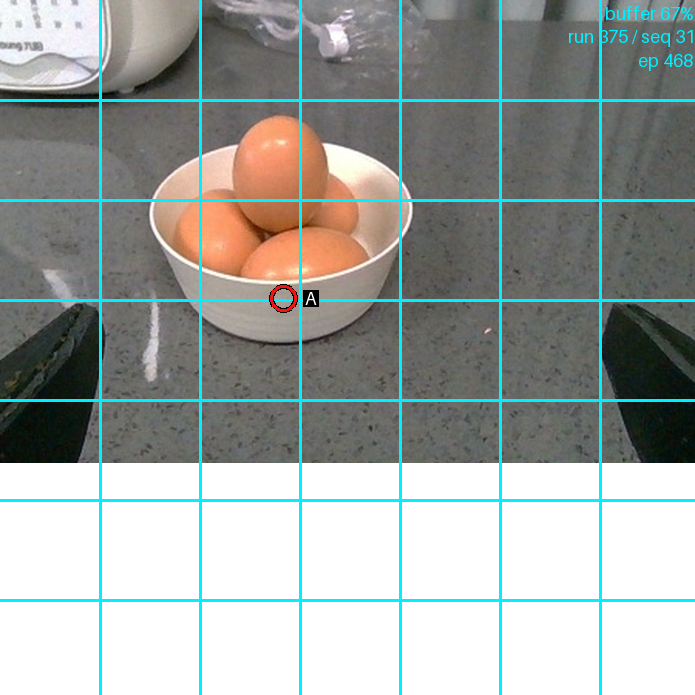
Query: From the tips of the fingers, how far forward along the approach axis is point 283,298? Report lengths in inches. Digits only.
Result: 4.2
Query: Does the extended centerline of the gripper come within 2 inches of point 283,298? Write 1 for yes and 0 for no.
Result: 0
